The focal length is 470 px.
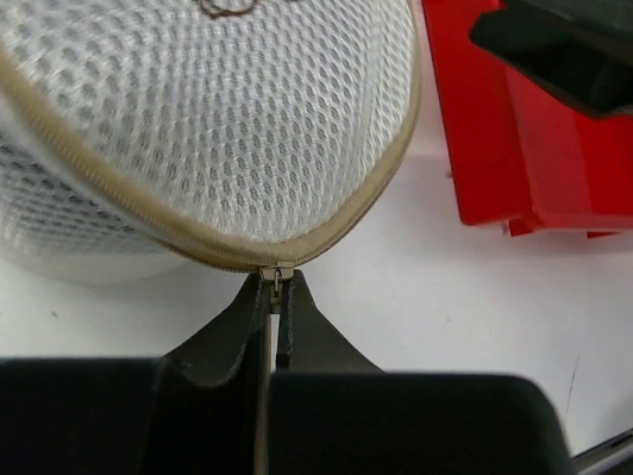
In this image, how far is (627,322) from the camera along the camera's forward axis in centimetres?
55.5

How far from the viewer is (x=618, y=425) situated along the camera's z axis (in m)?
0.499

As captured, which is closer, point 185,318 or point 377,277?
point 185,318

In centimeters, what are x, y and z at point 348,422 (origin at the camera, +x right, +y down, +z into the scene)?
(0.2, 1.3, 3.2)

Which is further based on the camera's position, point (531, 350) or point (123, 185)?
point (531, 350)

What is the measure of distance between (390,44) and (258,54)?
5.8cm

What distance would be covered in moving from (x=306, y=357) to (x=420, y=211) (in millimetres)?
324

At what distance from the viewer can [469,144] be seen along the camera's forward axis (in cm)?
40.3

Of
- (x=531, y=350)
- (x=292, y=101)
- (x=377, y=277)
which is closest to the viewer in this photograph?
(x=292, y=101)

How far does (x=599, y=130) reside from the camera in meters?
0.614

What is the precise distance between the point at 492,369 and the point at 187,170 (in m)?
0.363

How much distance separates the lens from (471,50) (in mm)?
396

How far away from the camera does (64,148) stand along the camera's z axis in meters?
0.095

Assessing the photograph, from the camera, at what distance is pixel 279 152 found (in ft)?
0.427

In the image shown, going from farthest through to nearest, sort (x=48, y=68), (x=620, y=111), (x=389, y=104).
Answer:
(x=620, y=111), (x=389, y=104), (x=48, y=68)

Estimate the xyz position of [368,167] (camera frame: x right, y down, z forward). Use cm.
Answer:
(1.7, -2.3, 15.1)

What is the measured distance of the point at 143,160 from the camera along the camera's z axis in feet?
0.346

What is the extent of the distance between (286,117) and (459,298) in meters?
0.305

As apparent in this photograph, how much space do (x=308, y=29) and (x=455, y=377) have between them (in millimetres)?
131

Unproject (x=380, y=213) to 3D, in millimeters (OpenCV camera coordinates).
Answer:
(49, -19, 363)

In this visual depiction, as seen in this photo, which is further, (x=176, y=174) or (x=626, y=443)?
(x=626, y=443)

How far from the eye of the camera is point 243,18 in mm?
126

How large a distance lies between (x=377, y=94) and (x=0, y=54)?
10.9 centimetres
